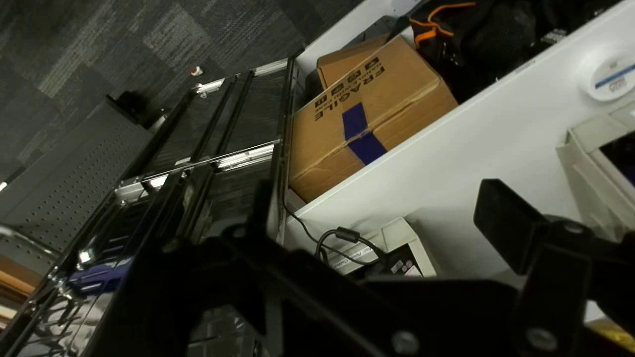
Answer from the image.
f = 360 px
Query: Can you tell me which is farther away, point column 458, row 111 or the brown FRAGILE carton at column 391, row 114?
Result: The brown FRAGILE carton at column 391, row 114 is farther.
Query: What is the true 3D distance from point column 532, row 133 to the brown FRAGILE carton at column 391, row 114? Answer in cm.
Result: Roughly 23.7 cm in a straight line.
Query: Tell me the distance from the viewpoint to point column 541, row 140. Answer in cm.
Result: The camera is 58.2 cm from point column 541, row 140.
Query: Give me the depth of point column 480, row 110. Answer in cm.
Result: Close to 55.4 cm.
